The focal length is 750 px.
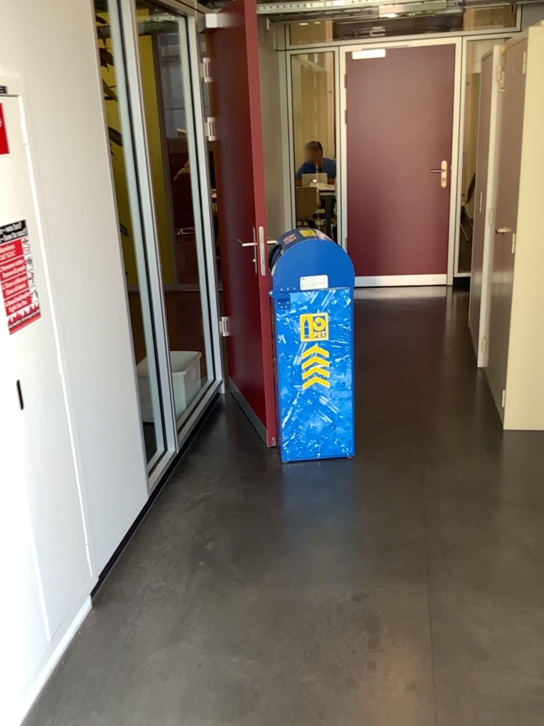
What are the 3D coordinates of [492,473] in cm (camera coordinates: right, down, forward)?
(100, 50, 343)

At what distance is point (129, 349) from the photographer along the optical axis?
305 cm

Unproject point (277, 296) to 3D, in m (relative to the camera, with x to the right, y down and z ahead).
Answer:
(0.02, -0.31, 3.47)

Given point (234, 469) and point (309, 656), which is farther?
point (234, 469)

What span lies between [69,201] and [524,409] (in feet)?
8.22

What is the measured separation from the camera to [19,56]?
2.09 meters

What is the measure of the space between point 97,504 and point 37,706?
2.39ft

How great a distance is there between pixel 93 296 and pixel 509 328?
7.08 ft

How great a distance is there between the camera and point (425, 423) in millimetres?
4013

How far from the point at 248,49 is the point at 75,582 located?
236cm

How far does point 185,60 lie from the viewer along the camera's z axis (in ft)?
13.0

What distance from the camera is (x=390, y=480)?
343cm

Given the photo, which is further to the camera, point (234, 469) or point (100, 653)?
point (234, 469)

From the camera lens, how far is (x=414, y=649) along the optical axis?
90.9 inches

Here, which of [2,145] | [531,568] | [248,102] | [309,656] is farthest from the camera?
[248,102]

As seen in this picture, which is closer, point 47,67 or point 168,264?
point 47,67

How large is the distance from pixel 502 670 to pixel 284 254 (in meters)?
1.96

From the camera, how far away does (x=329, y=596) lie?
2.60m

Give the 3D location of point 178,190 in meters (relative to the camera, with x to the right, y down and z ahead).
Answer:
(-0.53, -0.97, 4.25)

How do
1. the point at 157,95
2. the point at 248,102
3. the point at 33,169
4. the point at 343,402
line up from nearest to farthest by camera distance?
the point at 33,169 → the point at 248,102 → the point at 343,402 → the point at 157,95

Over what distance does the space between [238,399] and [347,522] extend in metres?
1.44

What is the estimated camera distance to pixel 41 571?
7.22ft

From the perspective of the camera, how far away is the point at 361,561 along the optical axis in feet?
9.18
